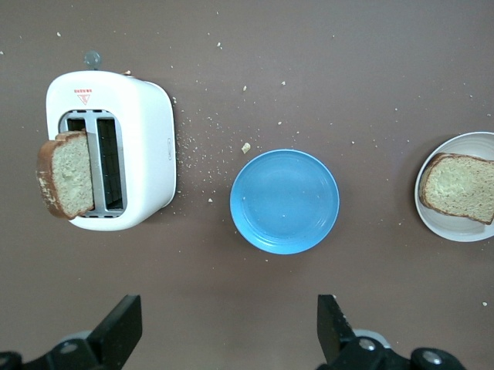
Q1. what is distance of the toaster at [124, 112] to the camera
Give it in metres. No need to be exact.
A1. roughly 0.39 meters

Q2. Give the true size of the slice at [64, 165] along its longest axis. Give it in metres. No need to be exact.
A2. roughly 0.10 meters

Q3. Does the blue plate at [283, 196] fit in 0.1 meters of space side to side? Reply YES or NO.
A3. NO

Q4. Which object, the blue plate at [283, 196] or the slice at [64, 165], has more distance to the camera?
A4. the blue plate

